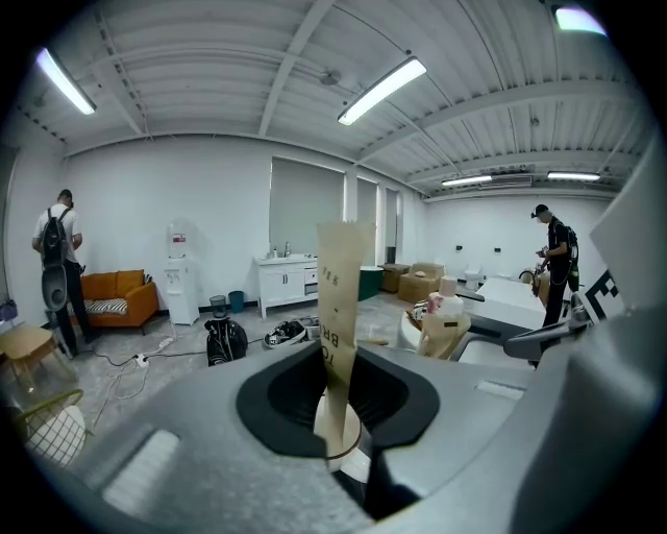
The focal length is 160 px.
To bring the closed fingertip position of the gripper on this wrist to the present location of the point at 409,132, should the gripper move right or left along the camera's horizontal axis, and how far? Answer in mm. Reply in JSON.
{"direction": "right", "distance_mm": 1155}

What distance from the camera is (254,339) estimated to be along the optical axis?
152.0cm

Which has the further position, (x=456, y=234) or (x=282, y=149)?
(x=456, y=234)

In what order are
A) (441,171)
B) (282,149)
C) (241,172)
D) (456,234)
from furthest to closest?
(456,234) → (441,171) → (282,149) → (241,172)

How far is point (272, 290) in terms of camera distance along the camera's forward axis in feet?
6.747

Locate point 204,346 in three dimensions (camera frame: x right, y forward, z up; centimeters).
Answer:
(-132.4, 126.0, -84.3)

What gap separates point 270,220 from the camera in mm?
2447

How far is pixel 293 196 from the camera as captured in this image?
261.3 centimetres

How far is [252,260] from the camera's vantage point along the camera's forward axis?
230.9 centimetres

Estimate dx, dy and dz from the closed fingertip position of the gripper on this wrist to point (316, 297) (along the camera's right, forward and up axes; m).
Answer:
(-0.269, 2.353, -0.459)

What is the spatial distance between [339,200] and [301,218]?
3.119 ft

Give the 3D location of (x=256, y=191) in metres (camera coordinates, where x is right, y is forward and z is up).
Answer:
(-1.197, 2.218, 1.174)

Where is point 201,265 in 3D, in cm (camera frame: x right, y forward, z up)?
(-190.4, 190.7, 0.2)

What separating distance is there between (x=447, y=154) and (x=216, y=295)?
4.952m

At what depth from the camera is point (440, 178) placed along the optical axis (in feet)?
11.565

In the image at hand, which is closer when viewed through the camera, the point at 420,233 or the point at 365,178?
the point at 365,178

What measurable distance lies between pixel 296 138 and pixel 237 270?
7.761 feet

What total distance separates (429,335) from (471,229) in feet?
18.148

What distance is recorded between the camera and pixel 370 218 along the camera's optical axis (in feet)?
12.002

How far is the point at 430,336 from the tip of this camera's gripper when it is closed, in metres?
0.083

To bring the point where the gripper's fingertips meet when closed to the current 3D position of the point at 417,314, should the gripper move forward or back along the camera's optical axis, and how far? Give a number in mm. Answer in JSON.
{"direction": "forward", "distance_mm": 1152}

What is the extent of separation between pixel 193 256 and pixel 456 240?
6.319 meters

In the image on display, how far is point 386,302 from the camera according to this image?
2700 mm

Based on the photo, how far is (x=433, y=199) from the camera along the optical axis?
14.362ft

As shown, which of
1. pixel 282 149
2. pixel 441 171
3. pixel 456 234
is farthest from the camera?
pixel 456 234

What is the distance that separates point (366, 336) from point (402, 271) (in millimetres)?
1860

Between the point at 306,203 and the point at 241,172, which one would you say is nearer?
the point at 241,172
